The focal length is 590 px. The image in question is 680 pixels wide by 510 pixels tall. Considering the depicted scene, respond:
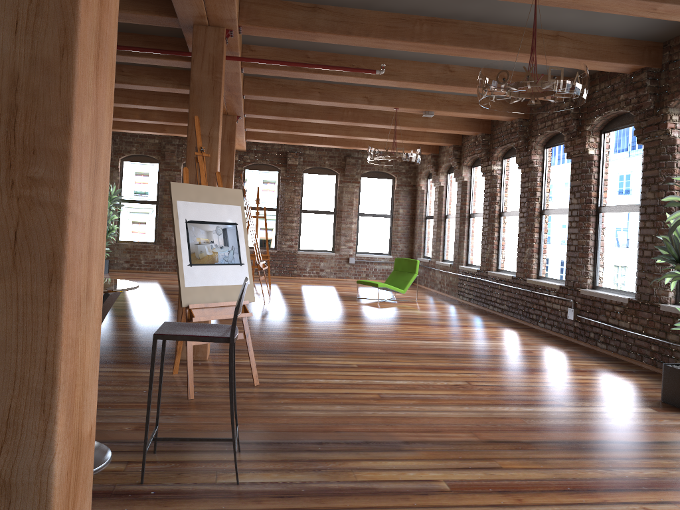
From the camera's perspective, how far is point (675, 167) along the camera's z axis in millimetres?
6002

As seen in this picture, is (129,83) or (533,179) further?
(533,179)

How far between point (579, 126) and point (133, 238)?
10.7 m

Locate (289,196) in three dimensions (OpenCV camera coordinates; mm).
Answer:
(-1257, -775, 14754)

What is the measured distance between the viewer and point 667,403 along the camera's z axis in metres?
4.77

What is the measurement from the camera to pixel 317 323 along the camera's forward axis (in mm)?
7886

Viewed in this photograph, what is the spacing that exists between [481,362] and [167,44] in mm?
4954

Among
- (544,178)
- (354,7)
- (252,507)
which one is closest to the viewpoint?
(252,507)

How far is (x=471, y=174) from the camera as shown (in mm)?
11793

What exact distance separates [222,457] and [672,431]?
10.0ft

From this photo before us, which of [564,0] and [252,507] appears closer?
[252,507]

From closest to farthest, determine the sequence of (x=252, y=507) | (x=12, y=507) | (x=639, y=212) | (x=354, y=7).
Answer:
1. (x=12, y=507)
2. (x=252, y=507)
3. (x=354, y=7)
4. (x=639, y=212)

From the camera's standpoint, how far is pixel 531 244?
893 centimetres

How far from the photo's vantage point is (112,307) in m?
8.33

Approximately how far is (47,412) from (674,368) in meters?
4.92

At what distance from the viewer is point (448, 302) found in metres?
11.3

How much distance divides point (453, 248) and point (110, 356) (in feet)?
28.2

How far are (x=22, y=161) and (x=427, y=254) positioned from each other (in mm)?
13684

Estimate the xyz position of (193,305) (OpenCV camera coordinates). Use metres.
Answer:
(-1.08, 0.57, 4.33)

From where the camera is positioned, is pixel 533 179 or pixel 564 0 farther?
pixel 533 179

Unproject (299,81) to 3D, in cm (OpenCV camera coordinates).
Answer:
(-58, -211, 847)

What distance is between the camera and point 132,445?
10.8 ft

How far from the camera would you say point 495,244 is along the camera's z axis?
33.9 feet
